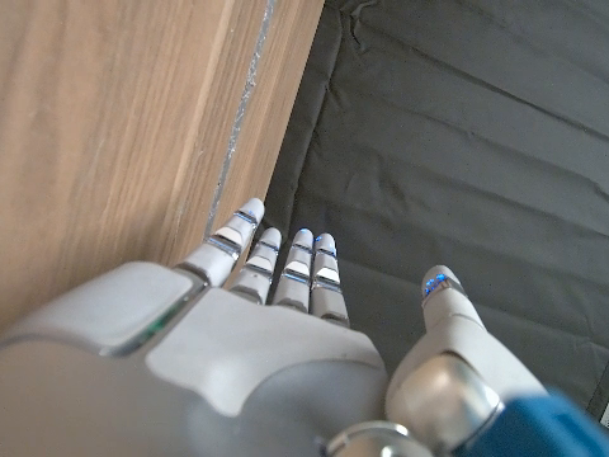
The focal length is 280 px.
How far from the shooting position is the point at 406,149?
20.66 inches

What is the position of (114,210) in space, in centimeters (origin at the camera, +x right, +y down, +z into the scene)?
(-9.5, -0.8, 15.6)

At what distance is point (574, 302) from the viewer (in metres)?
0.525

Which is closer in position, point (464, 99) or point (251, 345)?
point (251, 345)

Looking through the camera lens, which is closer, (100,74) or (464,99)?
(100,74)

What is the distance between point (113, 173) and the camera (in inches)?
5.78

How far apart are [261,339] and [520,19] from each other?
0.709 metres

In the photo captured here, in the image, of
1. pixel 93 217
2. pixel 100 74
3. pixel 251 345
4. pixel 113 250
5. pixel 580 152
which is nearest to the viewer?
pixel 251 345

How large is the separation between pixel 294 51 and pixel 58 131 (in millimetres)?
366

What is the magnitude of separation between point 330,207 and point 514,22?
18.34 inches

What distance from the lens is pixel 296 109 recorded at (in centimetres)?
53.2

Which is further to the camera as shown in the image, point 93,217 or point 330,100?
point 330,100

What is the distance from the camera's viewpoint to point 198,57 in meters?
0.185

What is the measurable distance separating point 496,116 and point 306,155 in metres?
0.369

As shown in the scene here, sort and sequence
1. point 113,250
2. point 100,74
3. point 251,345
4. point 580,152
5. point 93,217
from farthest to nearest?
point 580,152 > point 113,250 > point 93,217 > point 100,74 > point 251,345

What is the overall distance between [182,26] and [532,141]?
616mm

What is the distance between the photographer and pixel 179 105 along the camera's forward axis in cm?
18.2

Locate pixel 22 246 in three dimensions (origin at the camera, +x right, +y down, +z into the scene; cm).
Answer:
(-10.1, 0.6, 11.4)

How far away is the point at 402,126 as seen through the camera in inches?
20.58

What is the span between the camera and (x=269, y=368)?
62 millimetres

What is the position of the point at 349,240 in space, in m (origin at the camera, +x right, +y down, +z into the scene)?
(0.089, 0.022, 0.542)

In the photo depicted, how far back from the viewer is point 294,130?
53.4cm

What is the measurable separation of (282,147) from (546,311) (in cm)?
61.2
